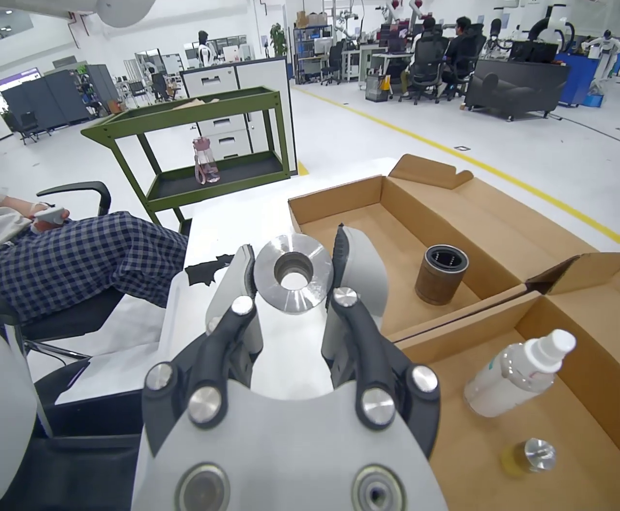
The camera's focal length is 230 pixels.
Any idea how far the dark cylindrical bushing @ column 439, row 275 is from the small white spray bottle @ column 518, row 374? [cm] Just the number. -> 13.6
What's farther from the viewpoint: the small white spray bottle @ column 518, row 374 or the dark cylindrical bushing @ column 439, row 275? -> dark cylindrical bushing
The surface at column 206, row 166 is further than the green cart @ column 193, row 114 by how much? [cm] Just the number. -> 36.9
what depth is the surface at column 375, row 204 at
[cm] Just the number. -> 51.6
